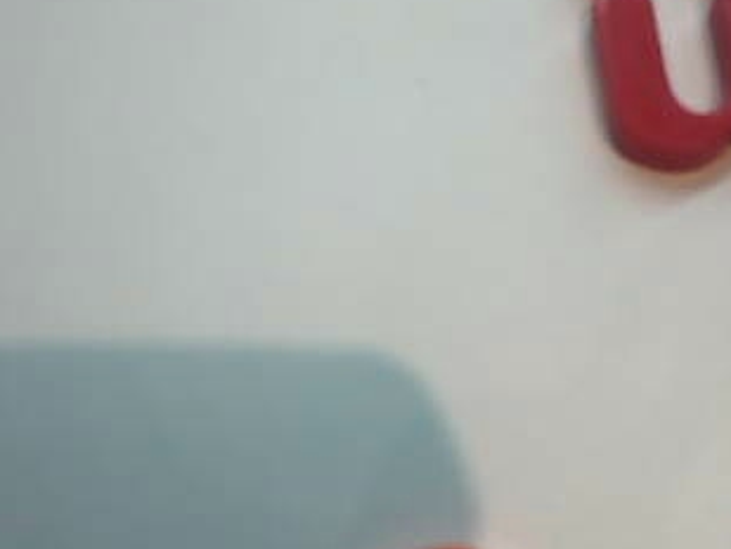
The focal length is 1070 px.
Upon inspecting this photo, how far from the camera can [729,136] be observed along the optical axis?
0.112 meters

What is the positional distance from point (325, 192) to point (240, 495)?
3.3 cm

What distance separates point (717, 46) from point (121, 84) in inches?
2.64

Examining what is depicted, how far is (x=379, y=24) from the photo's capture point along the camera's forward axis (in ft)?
0.404

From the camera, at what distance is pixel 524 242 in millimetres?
116

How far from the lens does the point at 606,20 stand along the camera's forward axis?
4.59 inches

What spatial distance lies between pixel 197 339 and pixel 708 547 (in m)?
0.058

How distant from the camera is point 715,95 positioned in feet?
0.385

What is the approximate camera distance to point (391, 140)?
12.0 centimetres

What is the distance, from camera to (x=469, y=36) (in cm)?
12.2

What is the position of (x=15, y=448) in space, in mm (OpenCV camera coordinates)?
(-35, 18, 116)

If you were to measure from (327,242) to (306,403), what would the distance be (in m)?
0.018

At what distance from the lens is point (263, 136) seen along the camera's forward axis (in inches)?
4.78

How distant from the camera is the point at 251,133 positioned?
122 mm

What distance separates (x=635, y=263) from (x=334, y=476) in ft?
0.129

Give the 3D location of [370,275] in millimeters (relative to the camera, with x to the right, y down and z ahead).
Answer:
(1, 0, 117)

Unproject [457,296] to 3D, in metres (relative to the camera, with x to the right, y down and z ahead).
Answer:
(0.010, 0.002, 0.115)

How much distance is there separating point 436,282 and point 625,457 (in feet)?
0.090
